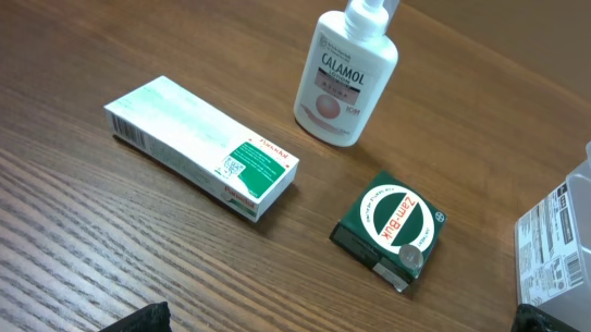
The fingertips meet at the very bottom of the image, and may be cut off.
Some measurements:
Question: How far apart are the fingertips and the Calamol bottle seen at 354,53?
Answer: About 19.4 cm.

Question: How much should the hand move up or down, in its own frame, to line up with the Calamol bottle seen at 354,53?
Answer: 5.4 cm up.

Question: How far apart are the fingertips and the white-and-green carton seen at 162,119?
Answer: About 20.0 cm.

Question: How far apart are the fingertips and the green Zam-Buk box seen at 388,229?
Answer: About 14.9 cm.

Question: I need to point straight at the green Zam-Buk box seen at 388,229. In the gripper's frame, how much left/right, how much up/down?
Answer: 3.0 cm right / 5.4 cm down.

